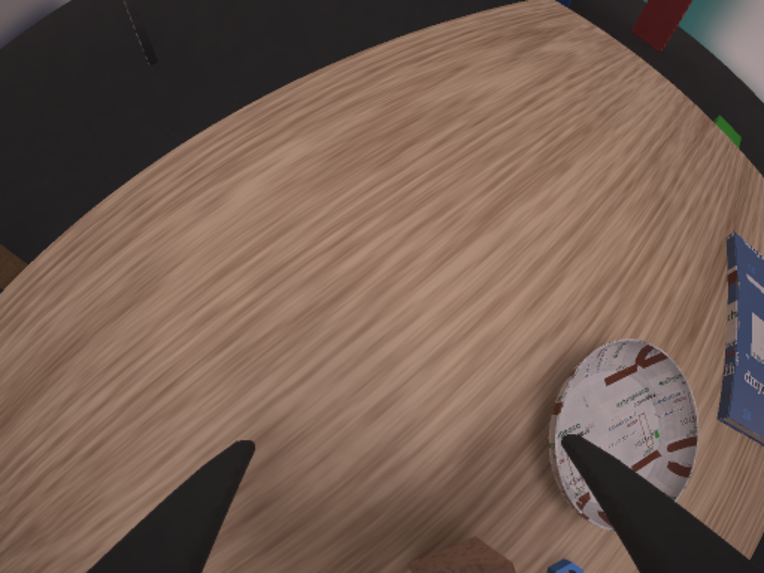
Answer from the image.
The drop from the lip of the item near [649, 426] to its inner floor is 2.5cm.
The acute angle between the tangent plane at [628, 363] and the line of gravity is 38°.
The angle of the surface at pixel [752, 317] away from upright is 90°.
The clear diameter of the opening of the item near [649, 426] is 10.7cm.
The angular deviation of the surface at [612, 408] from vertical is 90°.
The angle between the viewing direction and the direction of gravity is 23°.
